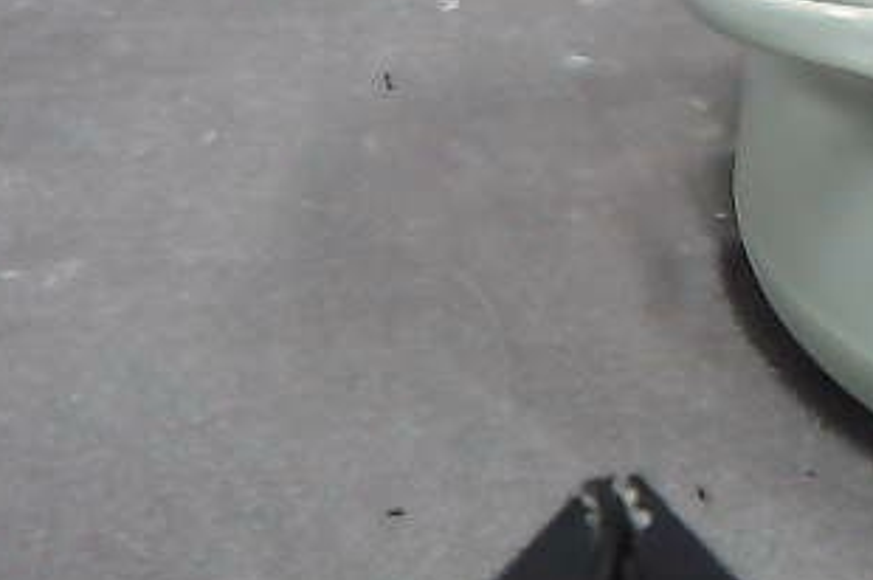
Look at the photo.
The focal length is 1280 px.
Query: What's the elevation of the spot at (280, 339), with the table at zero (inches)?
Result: 0.0 inches
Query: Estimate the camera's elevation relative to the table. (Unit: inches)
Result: 8.3 inches
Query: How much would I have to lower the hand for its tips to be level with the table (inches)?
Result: 4.6 inches
